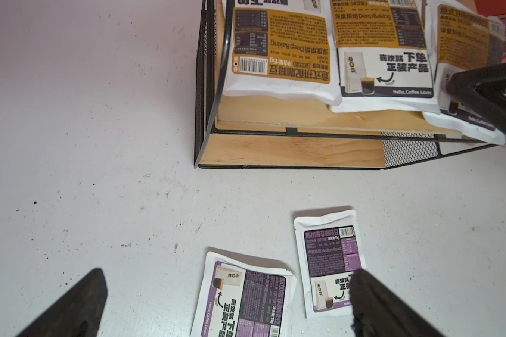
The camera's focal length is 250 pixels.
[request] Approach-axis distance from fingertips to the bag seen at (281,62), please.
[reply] Roughly 136mm ahead of the tips.
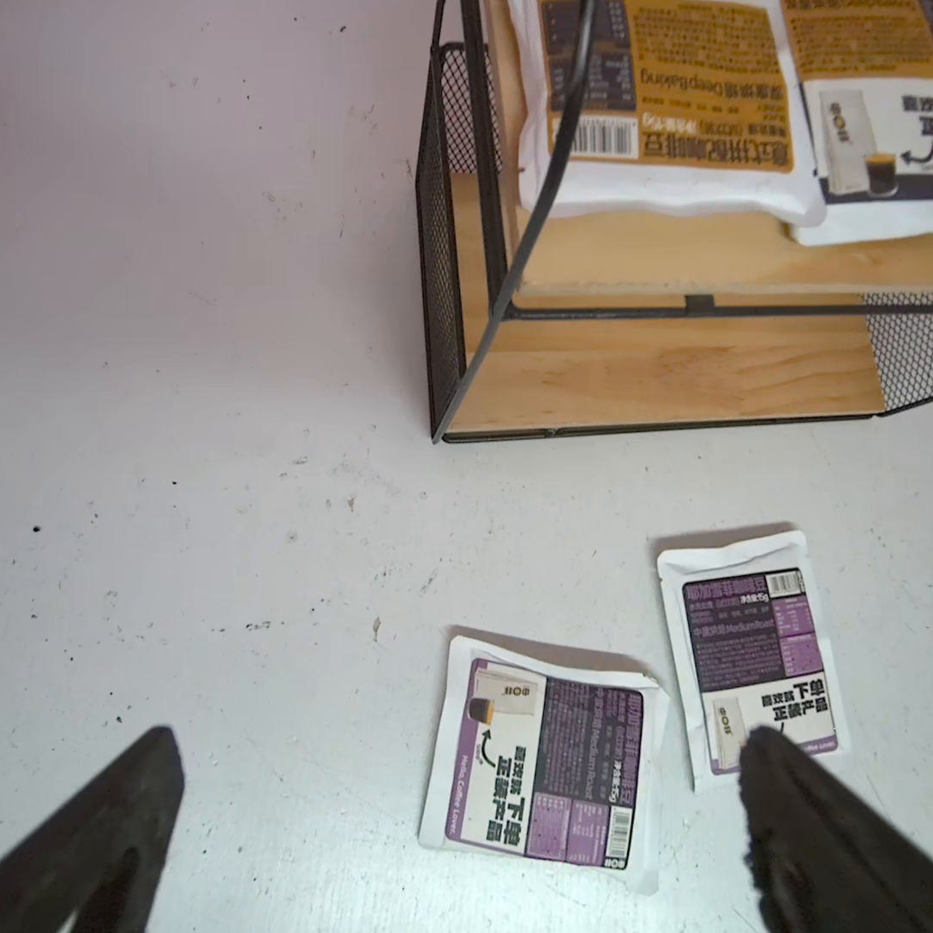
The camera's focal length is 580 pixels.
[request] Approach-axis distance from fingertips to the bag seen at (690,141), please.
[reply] Roughly 132mm ahead of the tips.
